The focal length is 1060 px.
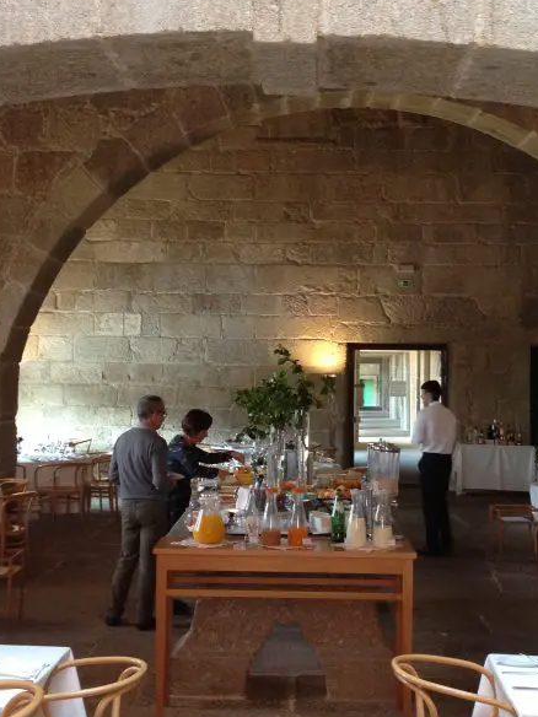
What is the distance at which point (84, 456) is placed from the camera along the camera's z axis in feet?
34.4

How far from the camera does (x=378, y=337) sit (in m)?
11.4

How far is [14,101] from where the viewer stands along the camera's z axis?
3.24m

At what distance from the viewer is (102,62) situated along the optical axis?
9.86 feet

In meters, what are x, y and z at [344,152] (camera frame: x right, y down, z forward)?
(0.81, -2.21, 11.29)

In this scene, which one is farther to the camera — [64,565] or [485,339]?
[485,339]

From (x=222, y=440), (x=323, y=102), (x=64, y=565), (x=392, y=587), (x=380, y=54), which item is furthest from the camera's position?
(x=222, y=440)

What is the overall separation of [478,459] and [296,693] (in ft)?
21.5

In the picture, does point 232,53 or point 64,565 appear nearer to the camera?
point 232,53

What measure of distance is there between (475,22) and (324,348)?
870 cm

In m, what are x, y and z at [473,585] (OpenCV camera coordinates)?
(1.32, 1.46, 6.89)

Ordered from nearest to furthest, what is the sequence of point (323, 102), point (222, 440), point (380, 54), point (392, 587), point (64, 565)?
1. point (380, 54)
2. point (392, 587)
3. point (64, 565)
4. point (323, 102)
5. point (222, 440)

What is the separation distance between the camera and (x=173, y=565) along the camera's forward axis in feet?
14.3

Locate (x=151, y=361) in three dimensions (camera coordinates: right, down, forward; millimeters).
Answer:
(-1254, 30, 11330)

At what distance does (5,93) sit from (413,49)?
123 cm

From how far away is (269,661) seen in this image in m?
5.17

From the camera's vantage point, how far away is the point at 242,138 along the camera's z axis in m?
11.3

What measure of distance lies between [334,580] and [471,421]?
7.27 metres

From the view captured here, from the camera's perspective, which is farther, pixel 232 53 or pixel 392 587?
pixel 392 587

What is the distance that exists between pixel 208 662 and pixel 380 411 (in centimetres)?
1881

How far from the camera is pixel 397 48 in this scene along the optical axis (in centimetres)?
282

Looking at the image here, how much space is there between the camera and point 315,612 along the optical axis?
4611mm

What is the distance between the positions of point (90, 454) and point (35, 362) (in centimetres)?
128
